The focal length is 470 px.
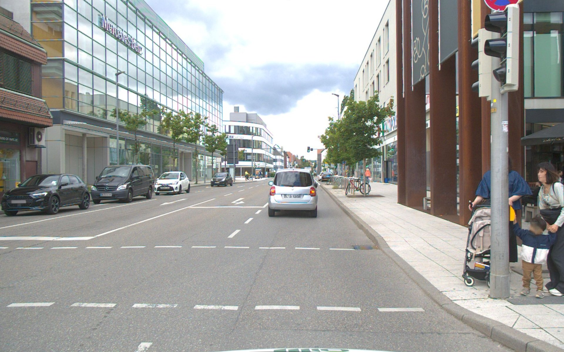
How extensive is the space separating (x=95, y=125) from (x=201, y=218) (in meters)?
23.4

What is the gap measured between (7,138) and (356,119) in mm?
17287

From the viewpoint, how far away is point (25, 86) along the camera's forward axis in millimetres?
25042

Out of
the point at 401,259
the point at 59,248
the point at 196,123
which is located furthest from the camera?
the point at 196,123

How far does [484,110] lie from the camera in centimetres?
1104

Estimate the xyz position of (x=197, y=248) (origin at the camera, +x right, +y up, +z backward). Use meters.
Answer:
(-1.70, -1.38, -9.08)

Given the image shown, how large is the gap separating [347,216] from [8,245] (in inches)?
383

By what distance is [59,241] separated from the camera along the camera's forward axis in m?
10.5

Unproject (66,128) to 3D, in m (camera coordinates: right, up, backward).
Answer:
(-15.59, 3.04, -33.58)

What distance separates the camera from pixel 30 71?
2505 centimetres

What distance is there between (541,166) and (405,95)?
15.0m

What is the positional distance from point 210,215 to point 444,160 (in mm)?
7755

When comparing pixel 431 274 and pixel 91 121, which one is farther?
pixel 91 121

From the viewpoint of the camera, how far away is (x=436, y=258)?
790 cm

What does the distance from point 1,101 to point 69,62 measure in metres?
14.5

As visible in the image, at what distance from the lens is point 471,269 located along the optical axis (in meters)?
6.13

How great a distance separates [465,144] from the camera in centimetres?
1229

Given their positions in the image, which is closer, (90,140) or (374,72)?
(90,140)

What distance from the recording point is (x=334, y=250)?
900cm

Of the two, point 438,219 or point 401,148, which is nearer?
point 438,219

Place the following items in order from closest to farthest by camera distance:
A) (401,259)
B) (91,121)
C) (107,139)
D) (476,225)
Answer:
1. (476,225)
2. (401,259)
3. (91,121)
4. (107,139)

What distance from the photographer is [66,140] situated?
122 feet

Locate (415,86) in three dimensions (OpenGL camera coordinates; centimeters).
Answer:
(508, 327, -1871)
